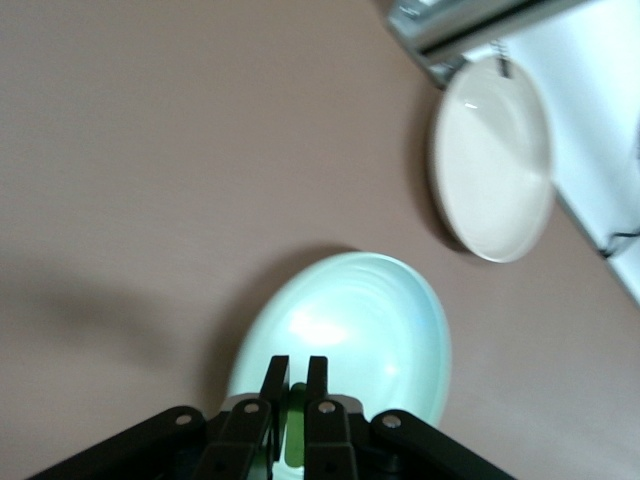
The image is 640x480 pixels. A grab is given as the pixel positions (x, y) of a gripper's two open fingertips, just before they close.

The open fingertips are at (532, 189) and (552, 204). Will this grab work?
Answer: Yes

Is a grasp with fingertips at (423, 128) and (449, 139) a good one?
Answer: Yes

